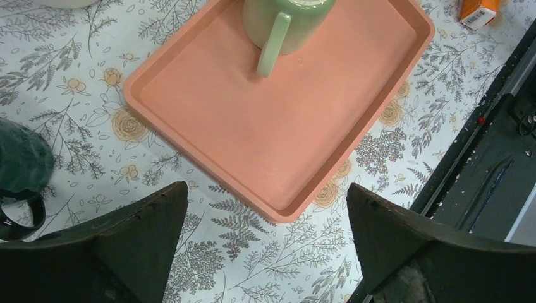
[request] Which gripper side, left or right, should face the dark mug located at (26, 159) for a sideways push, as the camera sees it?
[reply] Left.
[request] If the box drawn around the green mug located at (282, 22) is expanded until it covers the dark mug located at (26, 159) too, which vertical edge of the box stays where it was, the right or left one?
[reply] Right.
